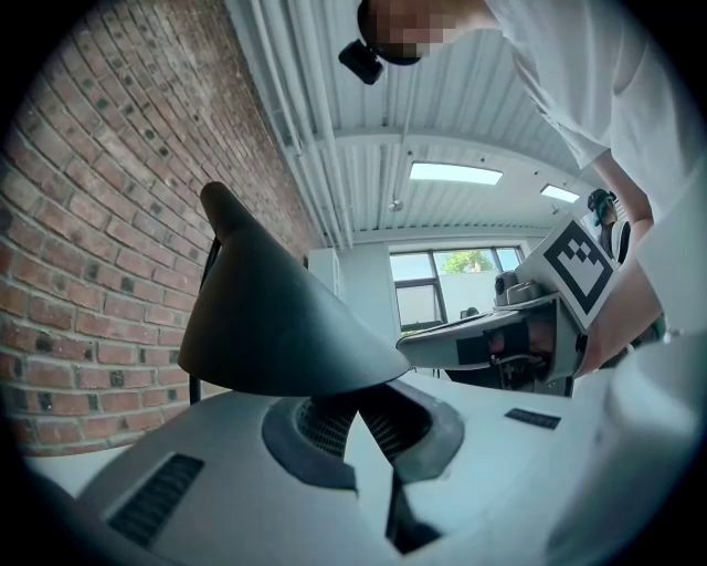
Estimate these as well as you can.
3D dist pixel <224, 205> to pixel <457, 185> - 114.3 in.
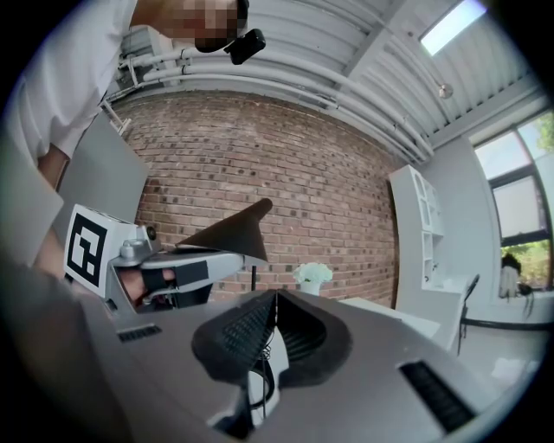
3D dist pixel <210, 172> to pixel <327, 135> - 43.2 in.
